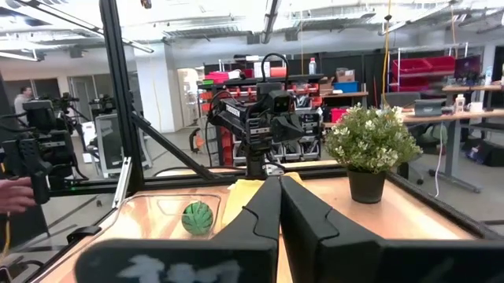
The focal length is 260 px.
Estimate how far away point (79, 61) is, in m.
4.36
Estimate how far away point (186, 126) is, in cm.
501.9
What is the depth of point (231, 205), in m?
0.57
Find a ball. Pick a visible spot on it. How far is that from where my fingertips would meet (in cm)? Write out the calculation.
Where the fingertips would meet: at (277, 186), depth ≈ 10.9 cm
Ball: at (198, 215), depth ≈ 47.8 cm
Forward = object depth - fingertip depth = 47.8 - 10.9 = 36.9 cm
Right of the fingertips ≈ -11.2 cm
Down from the fingertips ≈ 11.9 cm
Straight-line distance = √(forward² + right² + down²) = √(36.9² + (-11.2)² + 11.9²) = 40.4 cm
